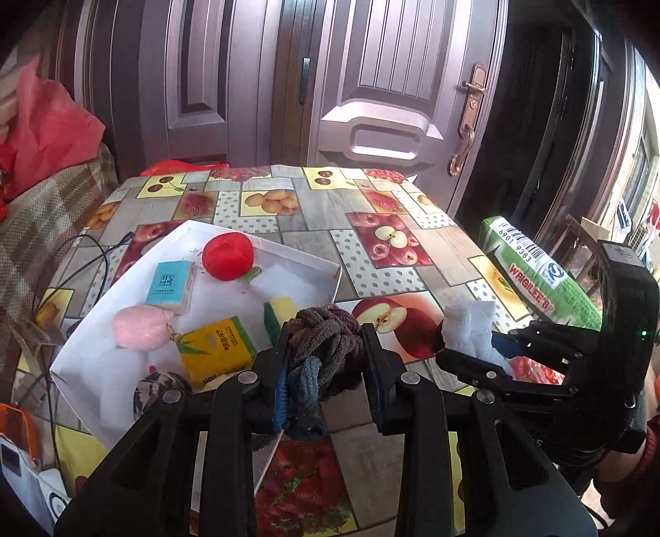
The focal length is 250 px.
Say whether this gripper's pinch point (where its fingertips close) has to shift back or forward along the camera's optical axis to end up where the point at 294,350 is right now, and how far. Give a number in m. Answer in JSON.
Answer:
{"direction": "back", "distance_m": 0.038}

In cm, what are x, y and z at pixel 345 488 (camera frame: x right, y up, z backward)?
(1.6, -19.2, -16.3)

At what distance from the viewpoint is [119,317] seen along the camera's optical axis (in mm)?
194

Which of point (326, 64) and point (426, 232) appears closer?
point (426, 232)

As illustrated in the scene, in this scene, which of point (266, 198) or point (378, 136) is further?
point (378, 136)

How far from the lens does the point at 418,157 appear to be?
3.045 ft

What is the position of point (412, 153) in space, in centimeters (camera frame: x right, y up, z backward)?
(34.8, 47.4, -91.4)

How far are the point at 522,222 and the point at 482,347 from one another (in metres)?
1.805

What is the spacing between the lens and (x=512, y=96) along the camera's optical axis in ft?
3.788

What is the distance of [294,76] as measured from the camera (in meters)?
0.549

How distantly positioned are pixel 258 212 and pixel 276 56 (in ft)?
1.547

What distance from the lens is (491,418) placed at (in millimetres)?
54

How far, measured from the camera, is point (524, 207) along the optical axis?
133.5 cm

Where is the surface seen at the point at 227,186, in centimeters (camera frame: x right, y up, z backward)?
(-22.3, 18.7, -51.7)

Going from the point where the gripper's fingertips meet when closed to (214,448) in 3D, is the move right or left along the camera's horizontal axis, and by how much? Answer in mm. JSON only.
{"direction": "left", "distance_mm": 28}

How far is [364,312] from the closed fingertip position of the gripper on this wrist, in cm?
19.9

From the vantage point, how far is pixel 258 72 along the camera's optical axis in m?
0.593

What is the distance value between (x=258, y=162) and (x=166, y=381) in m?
0.784

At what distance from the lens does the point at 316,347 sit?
0.089 meters

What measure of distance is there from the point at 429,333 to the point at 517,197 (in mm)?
1718

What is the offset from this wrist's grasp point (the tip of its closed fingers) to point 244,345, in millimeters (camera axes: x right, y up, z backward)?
(-79, -38, -99)

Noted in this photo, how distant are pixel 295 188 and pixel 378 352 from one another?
1.672ft

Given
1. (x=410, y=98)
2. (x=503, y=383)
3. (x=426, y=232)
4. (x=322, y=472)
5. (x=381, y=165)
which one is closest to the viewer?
(x=503, y=383)

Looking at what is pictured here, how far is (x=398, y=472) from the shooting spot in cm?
17.6

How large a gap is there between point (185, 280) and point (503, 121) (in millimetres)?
2167

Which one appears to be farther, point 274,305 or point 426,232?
point 426,232

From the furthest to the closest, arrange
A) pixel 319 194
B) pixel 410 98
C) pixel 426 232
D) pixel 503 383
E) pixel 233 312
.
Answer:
pixel 410 98 > pixel 319 194 > pixel 426 232 > pixel 233 312 > pixel 503 383
